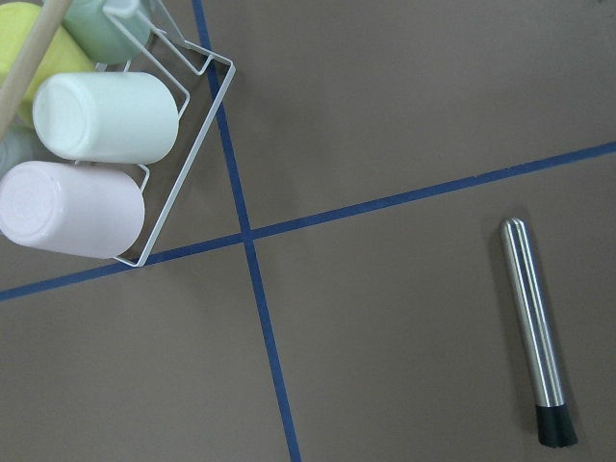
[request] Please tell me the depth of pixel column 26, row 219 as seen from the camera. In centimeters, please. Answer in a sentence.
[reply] I'd estimate 30.1 centimeters.
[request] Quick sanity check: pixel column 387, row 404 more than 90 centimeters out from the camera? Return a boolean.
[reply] false
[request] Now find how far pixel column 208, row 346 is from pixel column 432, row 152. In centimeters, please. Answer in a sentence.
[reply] I get 29.8 centimeters.
